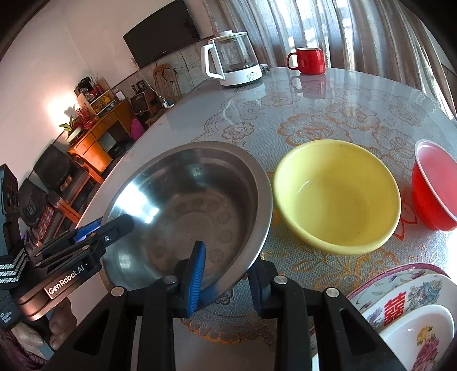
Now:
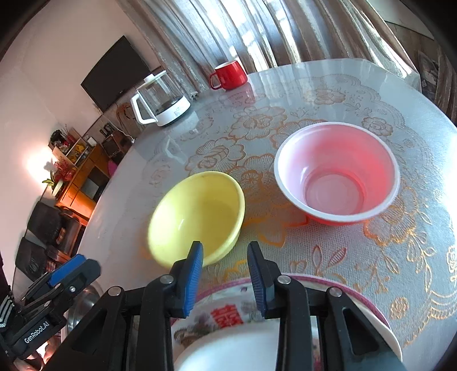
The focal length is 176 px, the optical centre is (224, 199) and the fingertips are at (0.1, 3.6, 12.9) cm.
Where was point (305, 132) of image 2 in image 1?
[425, 144]
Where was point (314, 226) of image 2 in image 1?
[421, 227]
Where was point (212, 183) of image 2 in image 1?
[345, 156]
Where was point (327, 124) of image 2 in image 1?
[436, 145]
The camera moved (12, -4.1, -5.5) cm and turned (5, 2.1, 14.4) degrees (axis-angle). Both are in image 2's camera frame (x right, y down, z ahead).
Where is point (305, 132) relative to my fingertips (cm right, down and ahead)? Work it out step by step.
Same point in image 1: (425, 144)
Lens distortion: too large to triangulate
Estimated depth ~ 15.8 cm
Right of the camera ~ 8.3 cm
Down from the camera ~ -6.8 cm
Offset = (right, down, depth) - fingertips = (8.3, -6.8, 15.8) - (0.1, 3.6, 12.9) = (8.2, -10.4, 2.9) cm
Between the fingers? no
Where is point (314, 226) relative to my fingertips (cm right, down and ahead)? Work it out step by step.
Same point in image 1: (421, 227)
Lens distortion: too large to triangulate
Estimated depth ~ 15.5 cm
Right of the camera ~ 8.9 cm
Down from the camera ~ 2.7 cm
Offset = (right, down, depth) - fingertips = (8.9, 2.7, 15.5) - (0.1, 3.6, 12.9) = (8.8, -0.9, 2.6) cm
Between the fingers? no
